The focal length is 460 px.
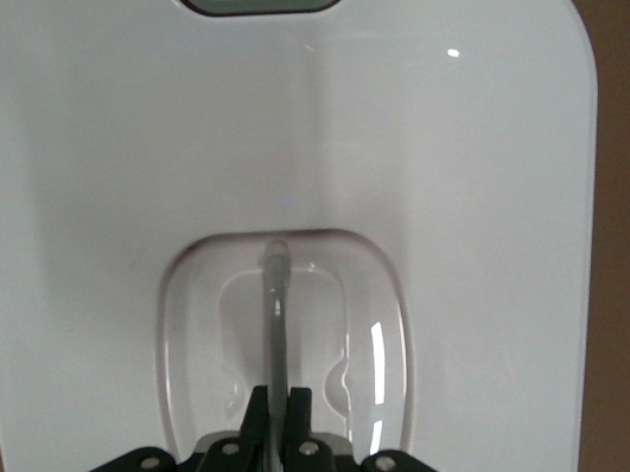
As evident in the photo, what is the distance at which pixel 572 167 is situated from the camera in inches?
6.79

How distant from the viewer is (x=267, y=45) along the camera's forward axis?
16.5 cm

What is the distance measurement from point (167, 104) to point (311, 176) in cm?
5.8

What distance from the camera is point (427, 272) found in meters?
0.182

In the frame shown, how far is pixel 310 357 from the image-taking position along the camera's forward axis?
7.29 inches

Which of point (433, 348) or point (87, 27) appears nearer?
point (87, 27)

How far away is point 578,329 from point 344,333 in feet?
0.305

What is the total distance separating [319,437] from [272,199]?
0.088 metres

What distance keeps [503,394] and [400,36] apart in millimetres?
145

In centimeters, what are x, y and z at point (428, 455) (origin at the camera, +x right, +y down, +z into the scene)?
(4.8, 9.3, 19.0)

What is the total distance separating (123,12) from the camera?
0.523 ft

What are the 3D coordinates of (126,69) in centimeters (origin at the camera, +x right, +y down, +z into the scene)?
(-6.7, -5.9, 16.5)

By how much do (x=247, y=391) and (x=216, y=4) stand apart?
146mm

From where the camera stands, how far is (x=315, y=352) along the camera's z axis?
18.5 centimetres

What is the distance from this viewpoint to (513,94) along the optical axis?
0.554ft

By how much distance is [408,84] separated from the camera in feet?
0.555

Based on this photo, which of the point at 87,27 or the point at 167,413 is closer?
the point at 87,27

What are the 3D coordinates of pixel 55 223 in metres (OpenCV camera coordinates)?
(-0.101, -0.005, 0.176)

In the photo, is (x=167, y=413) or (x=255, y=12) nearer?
(x=255, y=12)

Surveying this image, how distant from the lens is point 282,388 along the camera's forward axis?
16.3cm
